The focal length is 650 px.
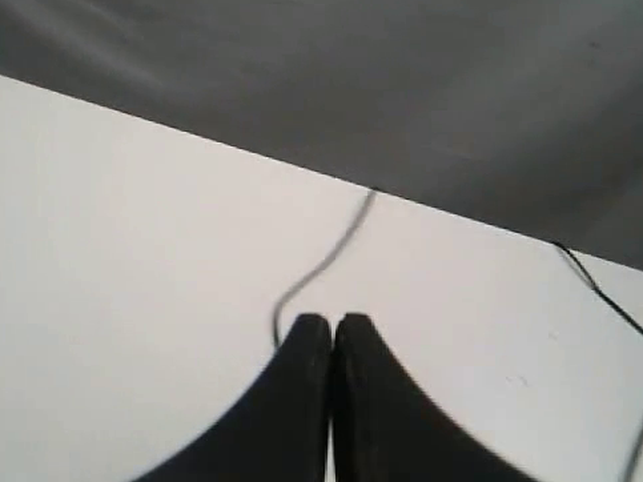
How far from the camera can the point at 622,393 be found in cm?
43.4

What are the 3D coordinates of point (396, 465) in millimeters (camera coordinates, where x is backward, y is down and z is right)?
(-68, 23, 8)

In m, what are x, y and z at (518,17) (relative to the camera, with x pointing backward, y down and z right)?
(-0.967, -0.332, 0.293)

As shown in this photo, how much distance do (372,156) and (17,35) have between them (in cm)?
66.9

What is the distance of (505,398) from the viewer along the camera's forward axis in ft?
1.376

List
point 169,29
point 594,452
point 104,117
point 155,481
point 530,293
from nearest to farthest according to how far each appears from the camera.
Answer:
point 155,481 < point 594,452 < point 530,293 < point 104,117 < point 169,29

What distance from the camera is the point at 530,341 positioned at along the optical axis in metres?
0.452

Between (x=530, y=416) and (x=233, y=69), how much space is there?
0.882 meters

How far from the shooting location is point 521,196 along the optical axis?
4.006 feet

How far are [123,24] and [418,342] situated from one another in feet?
2.989

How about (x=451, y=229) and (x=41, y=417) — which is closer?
(x=41, y=417)

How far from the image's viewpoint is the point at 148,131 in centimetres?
54.5

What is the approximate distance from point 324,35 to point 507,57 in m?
0.294

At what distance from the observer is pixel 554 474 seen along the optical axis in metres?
0.390

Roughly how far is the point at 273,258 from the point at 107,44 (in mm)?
850

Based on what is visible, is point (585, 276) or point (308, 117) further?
point (308, 117)

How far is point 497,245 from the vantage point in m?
0.511

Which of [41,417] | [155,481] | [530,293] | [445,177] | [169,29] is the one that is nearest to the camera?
[155,481]

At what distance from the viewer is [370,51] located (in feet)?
3.479

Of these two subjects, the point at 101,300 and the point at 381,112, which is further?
the point at 381,112

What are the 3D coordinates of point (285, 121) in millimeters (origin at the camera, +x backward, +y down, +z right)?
(-1197, -219, -66)

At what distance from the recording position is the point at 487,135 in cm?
113.7

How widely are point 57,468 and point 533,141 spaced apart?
0.970 meters
